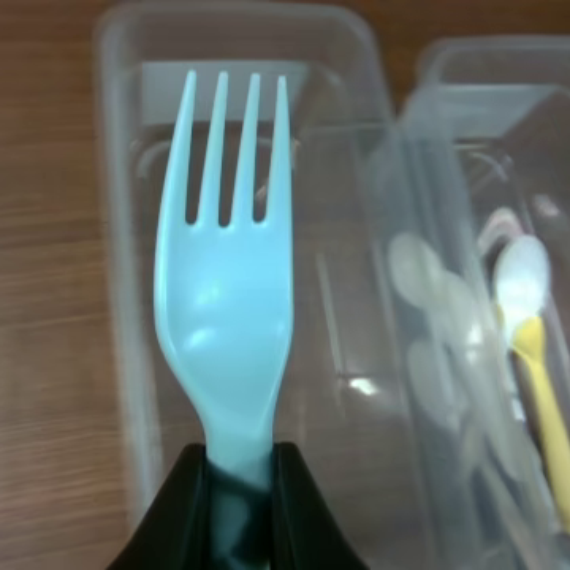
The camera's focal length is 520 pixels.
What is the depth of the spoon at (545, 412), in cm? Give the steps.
Actual size ≈ 18.5 cm
Endpoints: (515, 239), (566, 532)
Size in pixels = √((566 − 515)² + (532 − 239)²) = 297 px
Depth = focal length × actual size / size in pixels = 520 × 18.5 / 297 = 32.4 cm
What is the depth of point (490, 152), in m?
0.36
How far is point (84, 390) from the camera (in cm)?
28.3
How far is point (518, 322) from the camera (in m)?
0.32
